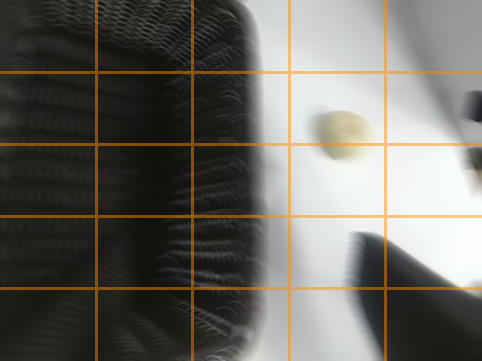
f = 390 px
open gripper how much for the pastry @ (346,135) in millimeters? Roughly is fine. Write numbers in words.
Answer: seventy-nine millimetres
